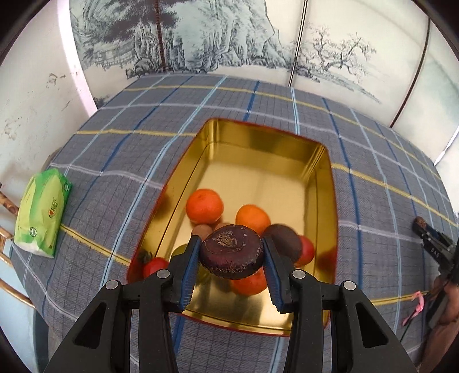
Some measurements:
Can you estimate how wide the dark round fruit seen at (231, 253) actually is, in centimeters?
Approx. 3.9 cm.
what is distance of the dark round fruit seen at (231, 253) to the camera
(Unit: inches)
Approx. 3.9 in.
